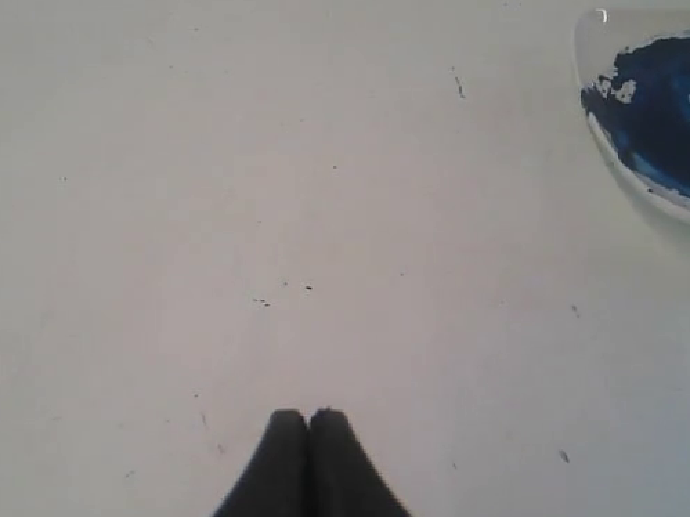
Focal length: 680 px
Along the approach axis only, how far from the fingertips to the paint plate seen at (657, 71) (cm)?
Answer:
about 32.8 centimetres
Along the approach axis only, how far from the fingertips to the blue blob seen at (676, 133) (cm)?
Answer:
about 27.1 centimetres
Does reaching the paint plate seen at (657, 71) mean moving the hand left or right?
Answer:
right
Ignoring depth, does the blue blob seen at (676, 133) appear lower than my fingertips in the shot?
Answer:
no
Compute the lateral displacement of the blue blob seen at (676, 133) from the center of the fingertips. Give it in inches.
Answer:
right by 7.9 inches
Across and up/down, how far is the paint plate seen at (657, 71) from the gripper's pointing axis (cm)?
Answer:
right by 21.3 centimetres; up by 4.4 centimetres
